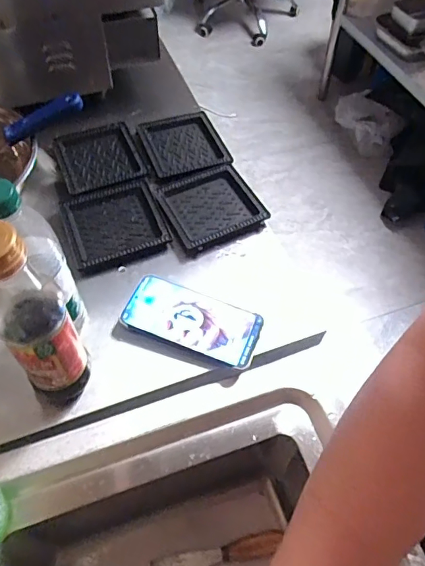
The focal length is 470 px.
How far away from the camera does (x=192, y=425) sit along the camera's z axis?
555 millimetres

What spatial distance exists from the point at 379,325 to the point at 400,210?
0.543m

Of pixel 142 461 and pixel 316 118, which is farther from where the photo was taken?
pixel 316 118

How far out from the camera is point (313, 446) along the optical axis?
1.761 ft

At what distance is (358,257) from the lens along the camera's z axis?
192.5cm

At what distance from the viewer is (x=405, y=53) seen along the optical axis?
1902 millimetres

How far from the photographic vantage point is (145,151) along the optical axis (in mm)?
789

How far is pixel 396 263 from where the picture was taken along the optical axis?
1.905 m

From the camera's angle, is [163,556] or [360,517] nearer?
[360,517]

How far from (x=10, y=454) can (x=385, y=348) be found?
4.947ft

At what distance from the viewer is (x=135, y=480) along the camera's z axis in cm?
52.2

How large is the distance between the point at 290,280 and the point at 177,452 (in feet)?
4.639

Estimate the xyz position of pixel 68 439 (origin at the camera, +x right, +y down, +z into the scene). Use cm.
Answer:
(-16.0, 17.4, 53.6)

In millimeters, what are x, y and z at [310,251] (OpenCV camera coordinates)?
(396, -128, 1907)

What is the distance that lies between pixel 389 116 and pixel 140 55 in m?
1.709

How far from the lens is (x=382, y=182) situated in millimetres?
2212

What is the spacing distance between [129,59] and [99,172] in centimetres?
24.7

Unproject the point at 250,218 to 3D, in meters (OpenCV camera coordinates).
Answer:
(0.056, -0.097, 0.696)

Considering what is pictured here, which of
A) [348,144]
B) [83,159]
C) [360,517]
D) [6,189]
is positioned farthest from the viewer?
[348,144]

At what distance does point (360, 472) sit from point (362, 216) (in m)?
1.941

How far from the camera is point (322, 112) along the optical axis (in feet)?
8.554

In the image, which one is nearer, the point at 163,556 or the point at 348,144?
the point at 163,556

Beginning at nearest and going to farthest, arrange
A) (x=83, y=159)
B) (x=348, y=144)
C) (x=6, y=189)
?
(x=6, y=189) < (x=83, y=159) < (x=348, y=144)
